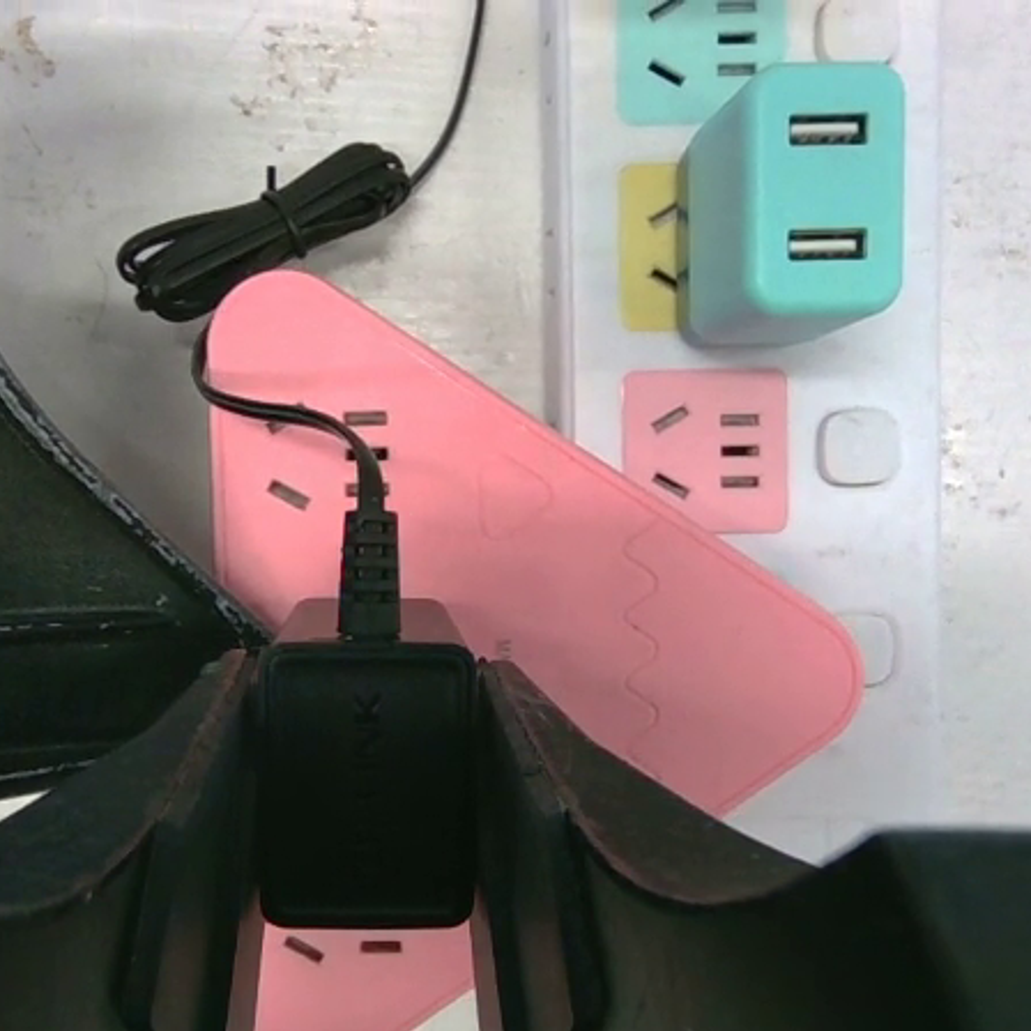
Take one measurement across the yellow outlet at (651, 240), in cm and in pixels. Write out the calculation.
True span ≈ 3.3 cm
Opposite edges: (651, 164), (651, 330)
Apparent span = 330 − 164 = 166 px
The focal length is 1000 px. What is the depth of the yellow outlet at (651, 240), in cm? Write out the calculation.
Depth = focal length × true span / apparent span = 1000 × 3.3 / 166 = 19.9 cm
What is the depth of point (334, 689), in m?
0.125
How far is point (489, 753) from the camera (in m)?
0.121
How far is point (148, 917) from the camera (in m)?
0.073
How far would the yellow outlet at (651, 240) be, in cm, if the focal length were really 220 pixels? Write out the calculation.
Depth = focal length × true span / apparent span = 220 × 3.3 / 166 = 4.4 cm
